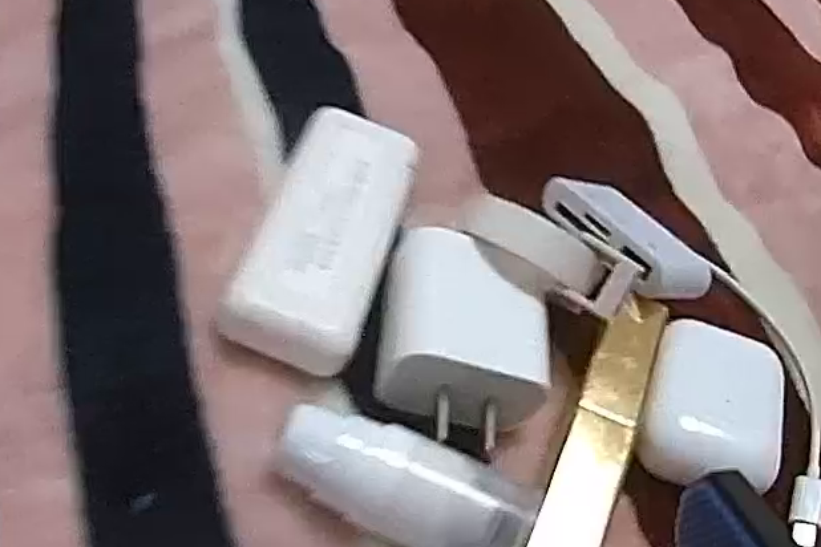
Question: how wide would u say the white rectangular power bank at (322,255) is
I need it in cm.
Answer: approximately 3.6 centimetres

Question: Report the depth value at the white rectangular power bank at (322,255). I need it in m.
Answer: approximately 0.214 metres

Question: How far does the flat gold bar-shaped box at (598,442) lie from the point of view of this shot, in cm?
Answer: approximately 19.1 centimetres

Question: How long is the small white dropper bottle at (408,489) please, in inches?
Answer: approximately 2.4 inches

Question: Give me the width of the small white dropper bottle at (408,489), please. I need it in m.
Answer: approximately 0.025 metres

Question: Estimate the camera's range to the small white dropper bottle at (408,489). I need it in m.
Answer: approximately 0.173 metres

